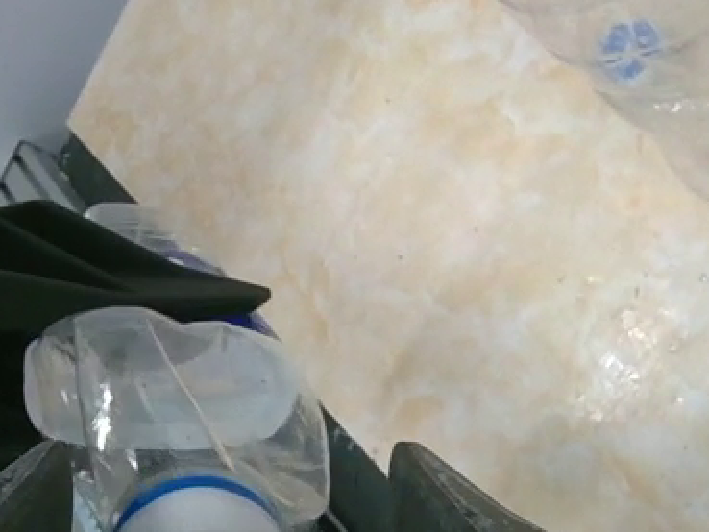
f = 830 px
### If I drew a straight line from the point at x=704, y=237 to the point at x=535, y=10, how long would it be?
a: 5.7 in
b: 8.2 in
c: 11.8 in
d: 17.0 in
a: 5.7 in

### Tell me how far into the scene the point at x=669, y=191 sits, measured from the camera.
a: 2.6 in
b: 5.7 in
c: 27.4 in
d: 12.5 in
d: 12.5 in

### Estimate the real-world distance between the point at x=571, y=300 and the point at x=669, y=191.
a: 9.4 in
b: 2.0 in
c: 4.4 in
b: 2.0 in

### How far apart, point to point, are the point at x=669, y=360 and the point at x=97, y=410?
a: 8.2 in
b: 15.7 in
a: 8.2 in

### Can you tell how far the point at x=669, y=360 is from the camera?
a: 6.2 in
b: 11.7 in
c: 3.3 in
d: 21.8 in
b: 11.7 in

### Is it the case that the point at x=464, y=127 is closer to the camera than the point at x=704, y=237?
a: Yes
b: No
b: No

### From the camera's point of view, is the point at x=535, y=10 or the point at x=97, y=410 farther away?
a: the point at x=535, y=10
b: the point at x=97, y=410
a: the point at x=535, y=10

